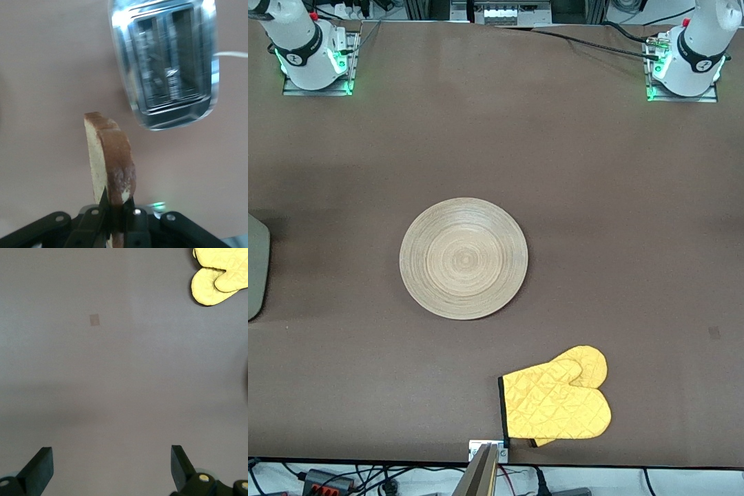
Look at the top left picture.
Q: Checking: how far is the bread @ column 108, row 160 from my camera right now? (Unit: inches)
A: 5.3 in
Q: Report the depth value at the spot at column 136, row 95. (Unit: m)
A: 0.341 m
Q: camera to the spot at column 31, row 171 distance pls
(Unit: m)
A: 0.612 m
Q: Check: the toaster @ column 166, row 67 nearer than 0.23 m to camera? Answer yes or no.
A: no
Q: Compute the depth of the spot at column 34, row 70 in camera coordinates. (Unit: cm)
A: 48.8 cm
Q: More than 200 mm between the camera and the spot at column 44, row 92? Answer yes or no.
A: yes
